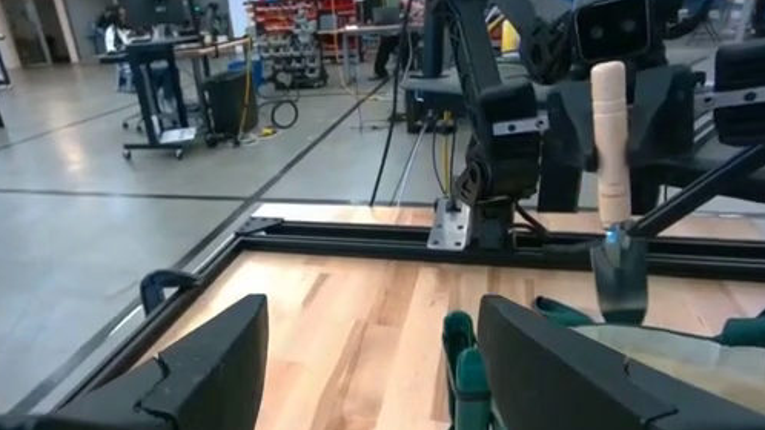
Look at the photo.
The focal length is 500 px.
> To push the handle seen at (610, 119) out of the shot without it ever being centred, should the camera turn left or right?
left
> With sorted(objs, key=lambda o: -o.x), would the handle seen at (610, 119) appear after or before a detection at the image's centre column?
before
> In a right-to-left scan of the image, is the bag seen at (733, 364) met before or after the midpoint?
before
